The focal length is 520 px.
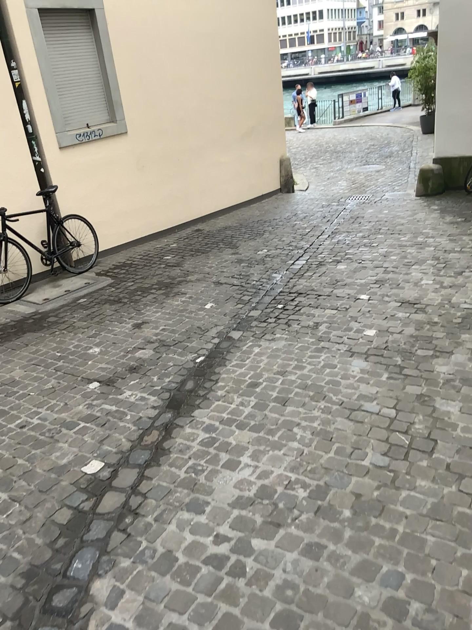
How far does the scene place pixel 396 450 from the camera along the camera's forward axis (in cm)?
249

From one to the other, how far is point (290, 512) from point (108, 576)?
2.47ft

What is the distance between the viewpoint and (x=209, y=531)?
2121mm

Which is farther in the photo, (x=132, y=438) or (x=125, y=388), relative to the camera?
(x=125, y=388)

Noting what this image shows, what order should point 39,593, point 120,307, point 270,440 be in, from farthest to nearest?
point 120,307 > point 270,440 > point 39,593

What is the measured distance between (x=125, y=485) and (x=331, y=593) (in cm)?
110

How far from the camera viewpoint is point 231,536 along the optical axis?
208 cm

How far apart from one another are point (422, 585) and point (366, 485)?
55 centimetres

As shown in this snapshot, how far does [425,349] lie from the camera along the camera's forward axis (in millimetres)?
3443

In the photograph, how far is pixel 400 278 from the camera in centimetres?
475

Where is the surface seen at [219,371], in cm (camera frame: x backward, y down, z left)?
(-346, 42, 11)

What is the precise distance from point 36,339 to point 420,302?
3122 millimetres

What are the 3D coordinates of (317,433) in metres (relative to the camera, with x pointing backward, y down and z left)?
(-2.69, 0.64, -0.42)

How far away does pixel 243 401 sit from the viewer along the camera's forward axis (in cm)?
308

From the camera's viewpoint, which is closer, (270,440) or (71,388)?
(270,440)

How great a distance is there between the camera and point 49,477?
257cm

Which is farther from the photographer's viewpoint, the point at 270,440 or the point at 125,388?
the point at 125,388

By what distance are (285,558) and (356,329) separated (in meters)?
2.18

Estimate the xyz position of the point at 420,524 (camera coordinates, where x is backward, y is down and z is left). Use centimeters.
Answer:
(-204, 84, -72)

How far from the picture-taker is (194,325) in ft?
14.1

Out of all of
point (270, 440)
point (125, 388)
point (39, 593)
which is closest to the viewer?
point (39, 593)

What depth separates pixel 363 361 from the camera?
3389 mm

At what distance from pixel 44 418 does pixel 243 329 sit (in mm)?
1626
